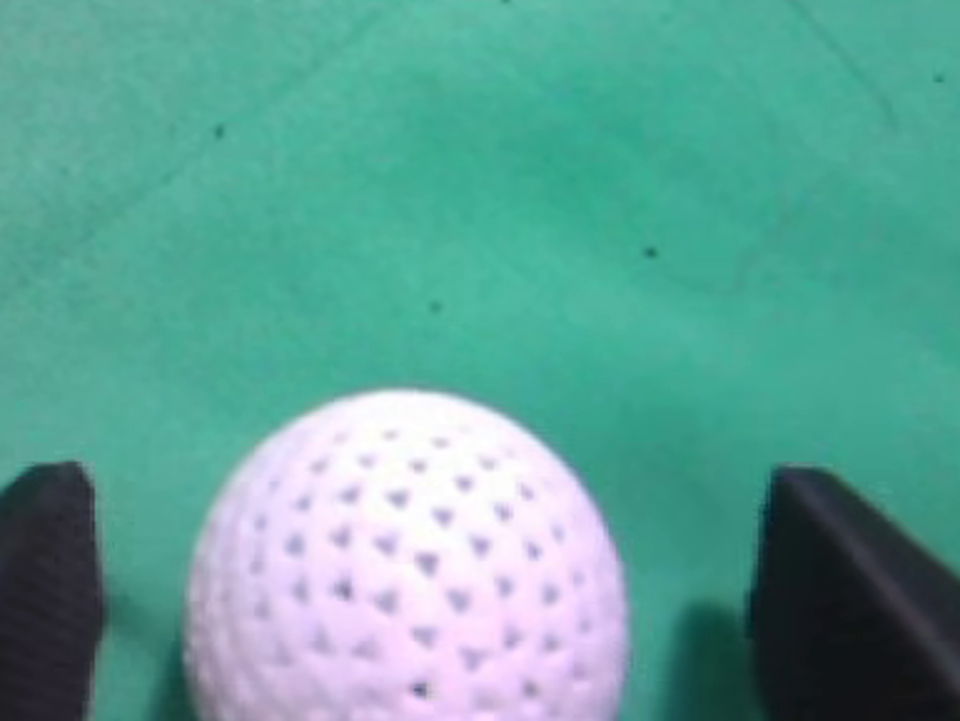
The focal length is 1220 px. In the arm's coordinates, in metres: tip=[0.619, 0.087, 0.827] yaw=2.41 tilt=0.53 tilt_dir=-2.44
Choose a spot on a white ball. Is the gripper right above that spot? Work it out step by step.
White ball: pixel (410, 617)
Going straight down, the gripper lands at: (437, 564)
Error right in the image: about -0.005 m
Error up in the image: about 0.000 m
Image right, in the arm's axes = (cos(yaw), sin(yaw)) = (cos(2.41), sin(2.41)) = (-0.744, 0.668)
Image up, in the arm's axes = (-sin(yaw), cos(yaw)) = (-0.668, -0.744)
Move = error right * image right + error up * image up = -0.005 * (-0.744, 0.668) + 0.000 * (-0.668, -0.744) = (0.004, -0.003) m
New position = tip + move = (0.619, 0.087) + (0.004, -0.003) = (0.623, 0.084) m
Distance to move = sqrt(0.004^2 + (-0.003)^2) = 0.005 m
Lined up (within 0.02 m)? 0.005 < 0.02, so yes
